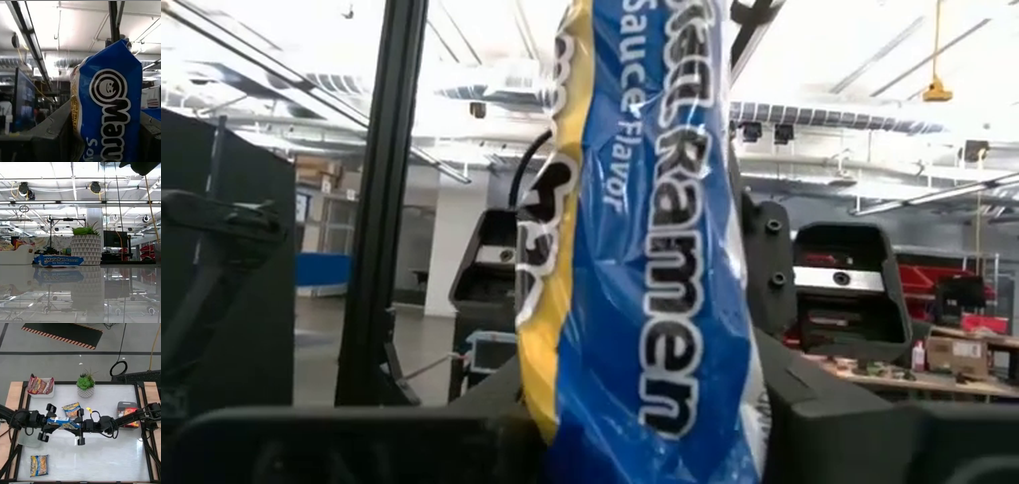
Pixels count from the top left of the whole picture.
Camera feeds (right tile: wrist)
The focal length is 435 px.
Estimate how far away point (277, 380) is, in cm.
292.2
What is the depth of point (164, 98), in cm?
410.4
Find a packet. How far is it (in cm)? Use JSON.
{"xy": [645, 256], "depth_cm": 5.7}
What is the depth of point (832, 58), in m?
3.59
